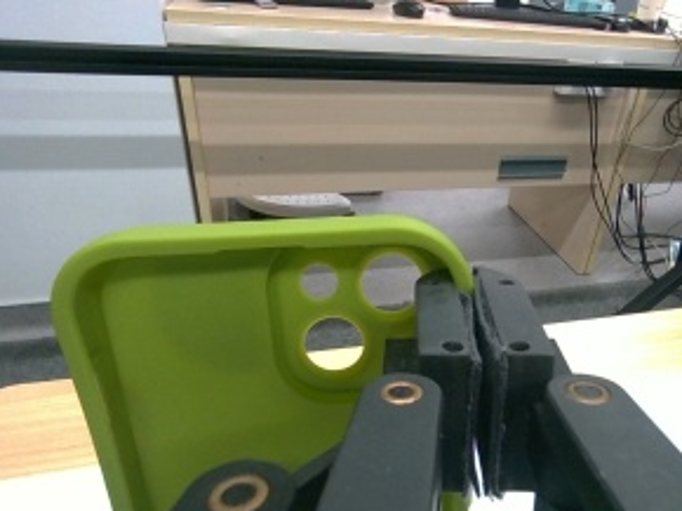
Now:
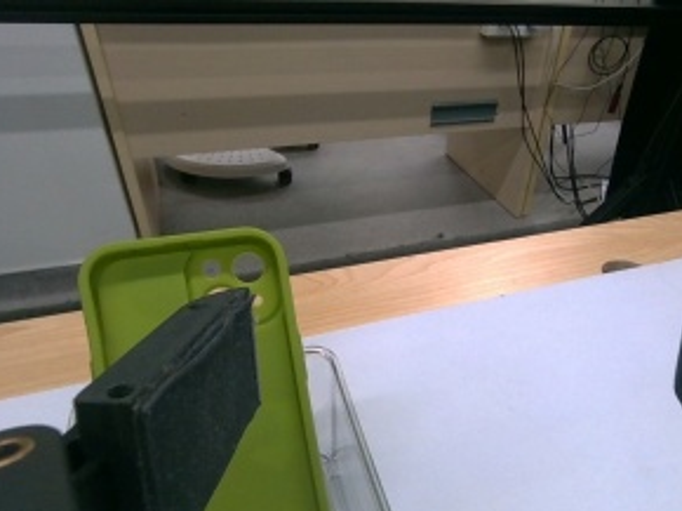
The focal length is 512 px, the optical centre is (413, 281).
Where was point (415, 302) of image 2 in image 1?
hidden
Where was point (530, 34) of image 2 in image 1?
[605, 94]
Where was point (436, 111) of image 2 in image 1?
[504, 165]
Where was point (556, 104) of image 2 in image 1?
[626, 163]
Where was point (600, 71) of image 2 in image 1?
[676, 132]
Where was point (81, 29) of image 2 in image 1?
[178, 81]
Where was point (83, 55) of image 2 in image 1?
[177, 102]
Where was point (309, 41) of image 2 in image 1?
[385, 94]
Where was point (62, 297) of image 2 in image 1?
hidden
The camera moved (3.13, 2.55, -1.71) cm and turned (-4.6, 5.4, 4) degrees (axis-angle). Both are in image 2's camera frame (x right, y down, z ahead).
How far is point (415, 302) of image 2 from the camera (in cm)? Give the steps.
Match in image 1: hidden, so can't triangulate
Depth ≈ 40.0 cm
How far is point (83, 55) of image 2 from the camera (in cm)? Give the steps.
Match in image 1: (177, 102)
Lens distortion: small
With the camera's turn undone = (177, 102) rotated by (4.6, -5.4, -4) degrees = (92, 64)
Disparity in x = 92 - 83 = 9 px, too small to triangulate
Depth ≈ 104.5 cm
